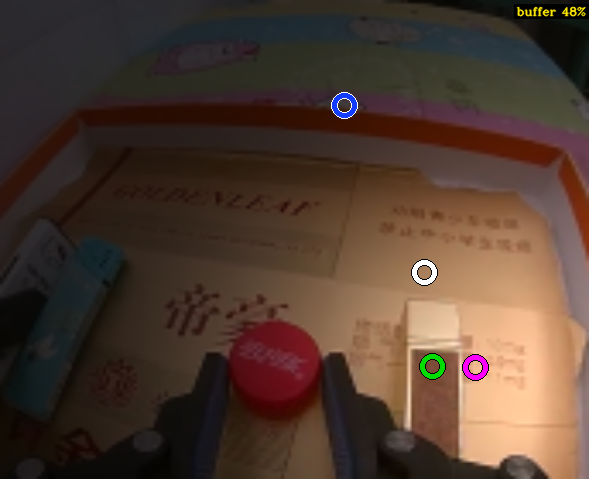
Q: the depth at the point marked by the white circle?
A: 0.158m
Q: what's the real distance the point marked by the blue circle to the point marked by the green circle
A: 0.206m
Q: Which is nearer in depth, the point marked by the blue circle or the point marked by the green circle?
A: The point marked by the green circle
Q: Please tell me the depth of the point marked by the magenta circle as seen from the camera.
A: 0.127m
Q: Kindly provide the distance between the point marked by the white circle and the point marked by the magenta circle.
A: 0.046m
